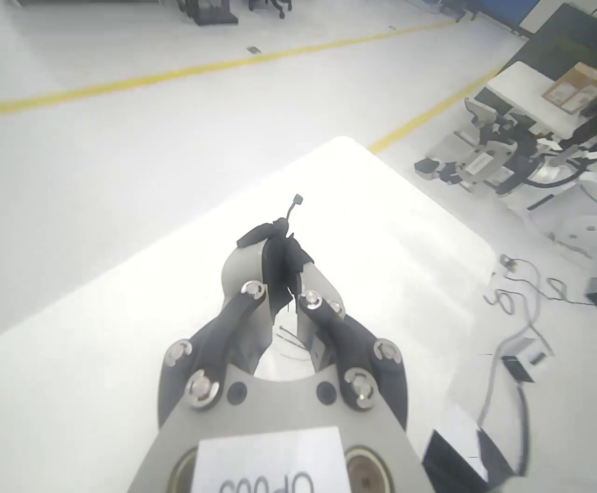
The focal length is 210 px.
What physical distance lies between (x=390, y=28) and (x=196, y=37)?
10.325ft

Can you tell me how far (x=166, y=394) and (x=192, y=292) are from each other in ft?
1.157

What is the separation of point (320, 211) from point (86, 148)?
1.561 m

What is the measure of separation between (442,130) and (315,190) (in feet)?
8.308

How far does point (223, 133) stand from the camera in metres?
1.533

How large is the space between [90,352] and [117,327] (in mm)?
44

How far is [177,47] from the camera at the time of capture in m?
1.874

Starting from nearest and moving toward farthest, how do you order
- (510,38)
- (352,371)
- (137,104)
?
(352,371) < (137,104) < (510,38)

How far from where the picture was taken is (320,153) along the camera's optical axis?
63.9cm

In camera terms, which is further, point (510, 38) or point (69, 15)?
point (510, 38)

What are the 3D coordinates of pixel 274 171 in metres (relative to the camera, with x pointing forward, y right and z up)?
(1.476, -0.090, 0.522)

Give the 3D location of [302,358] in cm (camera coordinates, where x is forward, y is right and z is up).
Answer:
(37.5, 2.8, -20.4)

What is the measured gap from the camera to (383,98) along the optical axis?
227.6 centimetres

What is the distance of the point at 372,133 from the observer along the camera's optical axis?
194.6 cm

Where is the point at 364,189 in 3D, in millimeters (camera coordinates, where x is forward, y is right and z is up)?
(609, 225, 162)

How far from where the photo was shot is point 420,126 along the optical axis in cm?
217.5

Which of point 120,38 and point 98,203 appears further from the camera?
point 120,38

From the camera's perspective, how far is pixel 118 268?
0.385m

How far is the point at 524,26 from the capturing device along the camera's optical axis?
437.0cm

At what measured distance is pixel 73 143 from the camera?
4.095ft

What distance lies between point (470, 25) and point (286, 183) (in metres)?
7.174

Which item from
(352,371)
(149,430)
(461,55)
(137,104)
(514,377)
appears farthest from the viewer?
(461,55)

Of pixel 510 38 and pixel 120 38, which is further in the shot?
pixel 510 38
